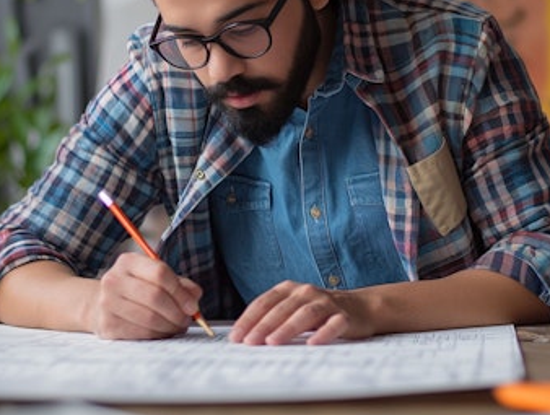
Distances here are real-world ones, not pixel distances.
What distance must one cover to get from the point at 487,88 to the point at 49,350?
678 millimetres

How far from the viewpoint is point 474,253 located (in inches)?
56.0

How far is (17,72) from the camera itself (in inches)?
112

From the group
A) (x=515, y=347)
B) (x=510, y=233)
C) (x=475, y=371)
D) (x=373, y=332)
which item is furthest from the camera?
(x=510, y=233)

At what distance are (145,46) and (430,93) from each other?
15.0 inches

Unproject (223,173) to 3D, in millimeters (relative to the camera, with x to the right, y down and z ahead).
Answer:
(-65, -43, 1408)

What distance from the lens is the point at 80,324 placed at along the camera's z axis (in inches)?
45.2

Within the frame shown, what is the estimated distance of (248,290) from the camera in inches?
60.0

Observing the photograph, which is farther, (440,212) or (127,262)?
(440,212)

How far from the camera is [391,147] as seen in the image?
54.6 inches

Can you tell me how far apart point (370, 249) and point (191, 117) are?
0.29m

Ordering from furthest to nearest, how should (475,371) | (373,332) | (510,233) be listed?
(510,233) > (373,332) > (475,371)

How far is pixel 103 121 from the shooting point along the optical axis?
145 cm

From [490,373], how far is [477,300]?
0.42 meters

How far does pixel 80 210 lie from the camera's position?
1416 millimetres

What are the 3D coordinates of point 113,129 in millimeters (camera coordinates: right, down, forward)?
(-210, -101, 1443)

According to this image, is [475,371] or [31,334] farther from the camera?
[31,334]

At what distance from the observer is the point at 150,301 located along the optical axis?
3.41 ft

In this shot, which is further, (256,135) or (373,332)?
(256,135)

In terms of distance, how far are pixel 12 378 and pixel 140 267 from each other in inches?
13.3

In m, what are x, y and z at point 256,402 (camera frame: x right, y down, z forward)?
(-0.01, 0.12, 0.67)

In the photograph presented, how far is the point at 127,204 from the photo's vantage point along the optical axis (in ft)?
4.85

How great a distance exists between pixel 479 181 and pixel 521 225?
0.08 metres
